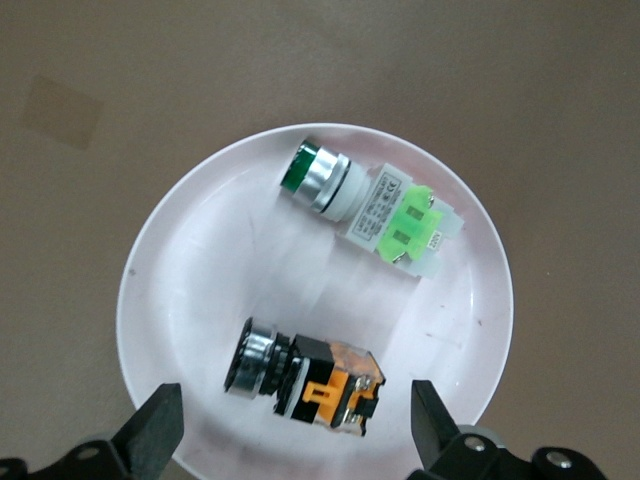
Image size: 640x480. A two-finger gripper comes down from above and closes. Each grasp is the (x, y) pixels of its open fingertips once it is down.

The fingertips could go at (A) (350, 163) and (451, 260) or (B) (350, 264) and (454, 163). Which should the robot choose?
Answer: B

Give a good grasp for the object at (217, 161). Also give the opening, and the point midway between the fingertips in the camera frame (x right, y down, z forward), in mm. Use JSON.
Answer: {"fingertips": [[335, 266], [363, 108]], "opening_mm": 75, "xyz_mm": [12, -26, 183]}

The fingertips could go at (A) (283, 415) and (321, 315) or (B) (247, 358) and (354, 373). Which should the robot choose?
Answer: A

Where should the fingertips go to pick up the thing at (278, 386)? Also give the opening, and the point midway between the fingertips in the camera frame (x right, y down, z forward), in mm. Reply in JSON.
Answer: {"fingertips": [[301, 424], [333, 315]], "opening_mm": 57, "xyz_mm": [-3, 62, 190]}

